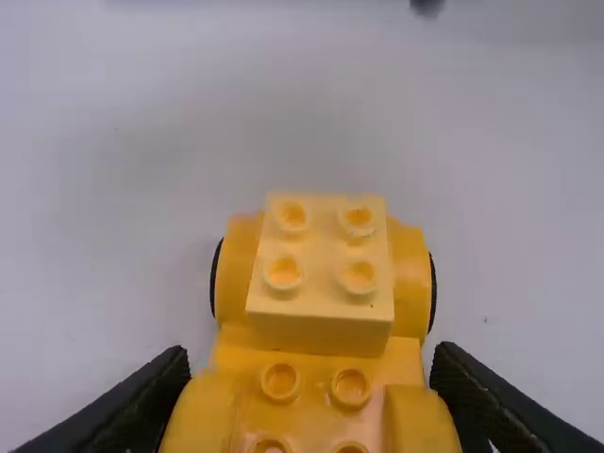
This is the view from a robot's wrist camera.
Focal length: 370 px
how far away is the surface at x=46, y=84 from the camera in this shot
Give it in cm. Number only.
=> 22.3
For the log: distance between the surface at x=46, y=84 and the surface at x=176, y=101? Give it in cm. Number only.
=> 8.6
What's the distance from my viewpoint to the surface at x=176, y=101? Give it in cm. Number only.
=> 21.0
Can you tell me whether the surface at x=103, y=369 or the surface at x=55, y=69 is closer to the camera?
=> surface at x=103, y=369
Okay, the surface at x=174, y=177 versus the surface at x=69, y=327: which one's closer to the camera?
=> surface at x=69, y=327
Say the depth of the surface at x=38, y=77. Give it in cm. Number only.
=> 22.8
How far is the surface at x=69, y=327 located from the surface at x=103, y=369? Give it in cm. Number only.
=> 2.1
